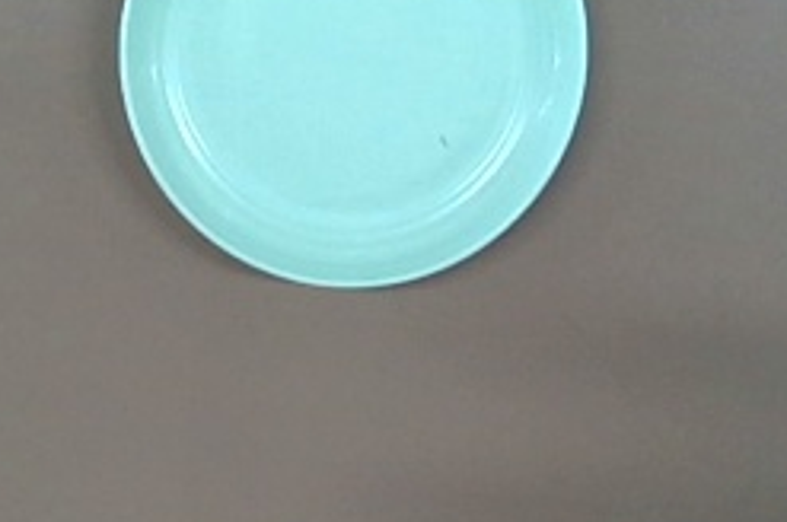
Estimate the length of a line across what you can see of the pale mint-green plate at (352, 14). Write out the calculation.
Actual size ≈ 19.7 cm
Opposite edges: (122, 50), (584, 50)
Apparent size = 584 − 122 = 462 px
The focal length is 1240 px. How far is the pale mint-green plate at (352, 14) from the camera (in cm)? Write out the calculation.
Distance from the camera = focal length × actual size ÷ apparent size = 1240 × 19.7 ÷ 462 = 52.9 cm
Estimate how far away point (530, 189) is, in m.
0.540
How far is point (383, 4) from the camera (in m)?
0.535
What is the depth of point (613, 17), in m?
0.543
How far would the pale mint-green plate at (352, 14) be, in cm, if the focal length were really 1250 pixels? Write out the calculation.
Distance from the camera = focal length × actual size ÷ apparent size = 1250 × 19.7 ÷ 462 = 53.3 cm
